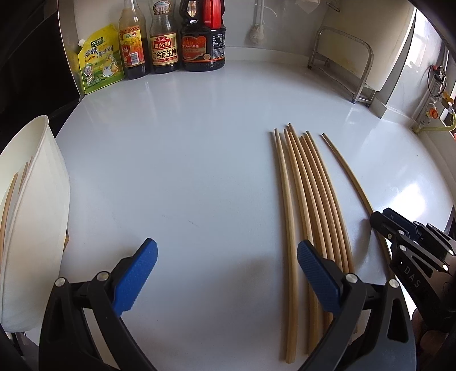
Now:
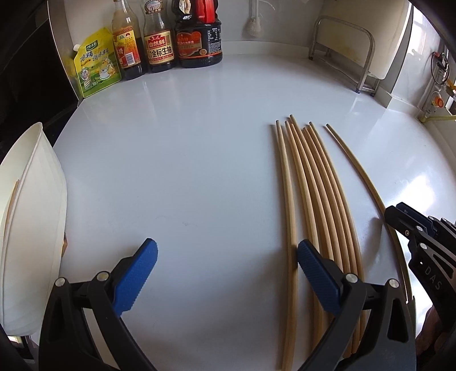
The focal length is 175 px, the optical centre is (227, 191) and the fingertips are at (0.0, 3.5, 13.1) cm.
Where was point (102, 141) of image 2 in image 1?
[104, 139]
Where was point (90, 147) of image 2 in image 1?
[92, 145]
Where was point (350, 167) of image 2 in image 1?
[343, 174]
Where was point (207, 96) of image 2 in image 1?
[209, 100]
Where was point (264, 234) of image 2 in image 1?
[264, 234]
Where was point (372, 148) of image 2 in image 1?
[365, 157]
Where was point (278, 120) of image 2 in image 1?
[276, 128]
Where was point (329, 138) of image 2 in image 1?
[325, 147]
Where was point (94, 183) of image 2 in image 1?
[97, 181]
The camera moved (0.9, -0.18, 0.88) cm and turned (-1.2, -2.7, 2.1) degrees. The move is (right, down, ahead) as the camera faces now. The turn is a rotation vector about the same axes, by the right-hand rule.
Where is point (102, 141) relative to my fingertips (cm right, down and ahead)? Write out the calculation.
Match in image 1: (104, 139)
Lens distortion: too large to triangulate
Depth ≈ 19.0 cm
Right of the camera ≈ -17.4 cm
Down from the camera ≈ -7.0 cm
Offset = (right, down, depth) - fingertips = (-17.4, -7.0, 19.0) - (0.0, 3.5, 13.1) = (-17.4, -10.5, 5.9) cm
Between the fingers? no
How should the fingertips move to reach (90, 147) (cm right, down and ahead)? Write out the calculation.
Match in image 1: (92, 145)
Lens distortion: too large to triangulate
Depth ≈ 18.6 cm
Right of the camera ≈ -19.4 cm
Down from the camera ≈ -6.2 cm
Offset = (right, down, depth) - fingertips = (-19.4, -6.2, 18.6) - (0.0, 3.5, 13.1) = (-19.4, -9.7, 5.5) cm
Between the fingers? no
